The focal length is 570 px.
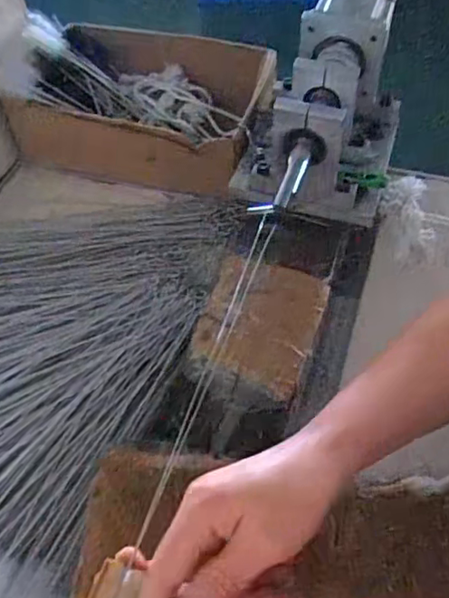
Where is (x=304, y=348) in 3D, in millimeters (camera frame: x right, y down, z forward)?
(68, 42, 490)

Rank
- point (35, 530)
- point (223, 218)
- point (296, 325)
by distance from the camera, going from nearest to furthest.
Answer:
point (35, 530)
point (296, 325)
point (223, 218)

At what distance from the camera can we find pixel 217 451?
1.418ft

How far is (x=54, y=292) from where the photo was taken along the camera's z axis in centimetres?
54.1

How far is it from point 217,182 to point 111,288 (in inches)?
6.96

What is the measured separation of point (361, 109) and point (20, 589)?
1.716 feet

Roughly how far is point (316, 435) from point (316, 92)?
0.330 m

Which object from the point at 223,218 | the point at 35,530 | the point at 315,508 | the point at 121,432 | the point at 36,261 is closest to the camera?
the point at 315,508

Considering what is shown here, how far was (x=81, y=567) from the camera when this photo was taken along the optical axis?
0.398 m

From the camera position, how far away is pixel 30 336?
50.1 cm

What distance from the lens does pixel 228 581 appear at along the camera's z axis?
291 mm

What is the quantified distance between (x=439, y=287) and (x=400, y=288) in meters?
0.044

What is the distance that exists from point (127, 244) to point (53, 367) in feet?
0.543

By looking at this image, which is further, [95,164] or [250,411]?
[95,164]

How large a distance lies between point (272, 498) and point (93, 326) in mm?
261

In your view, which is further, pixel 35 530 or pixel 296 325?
pixel 296 325

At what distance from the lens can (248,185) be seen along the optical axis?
0.558 meters

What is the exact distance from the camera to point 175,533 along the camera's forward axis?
30.1 centimetres

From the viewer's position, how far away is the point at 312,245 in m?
0.576

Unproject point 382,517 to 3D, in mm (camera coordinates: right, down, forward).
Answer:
(121, 166, 445)

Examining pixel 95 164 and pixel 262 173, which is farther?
pixel 95 164

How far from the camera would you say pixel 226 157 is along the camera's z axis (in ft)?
1.990

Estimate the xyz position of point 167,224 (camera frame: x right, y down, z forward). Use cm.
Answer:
(-6.2, -8.0, 61.8)
